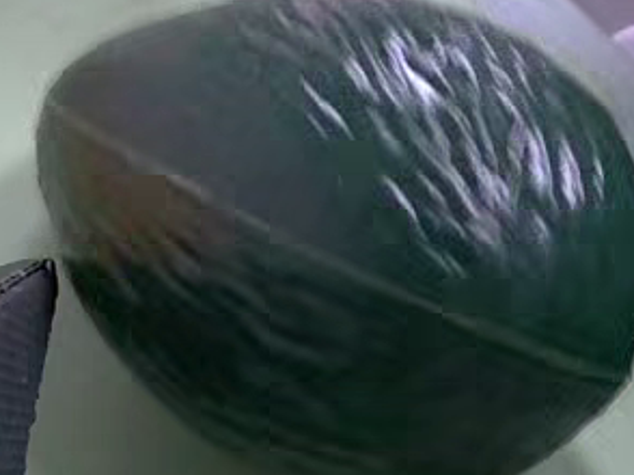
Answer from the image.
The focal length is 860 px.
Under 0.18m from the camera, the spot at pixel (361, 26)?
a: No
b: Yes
b
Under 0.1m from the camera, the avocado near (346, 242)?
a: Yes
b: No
a
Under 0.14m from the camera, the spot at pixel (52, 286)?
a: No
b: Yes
b
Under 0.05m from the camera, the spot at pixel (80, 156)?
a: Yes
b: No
b
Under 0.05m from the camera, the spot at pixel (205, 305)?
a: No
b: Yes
a
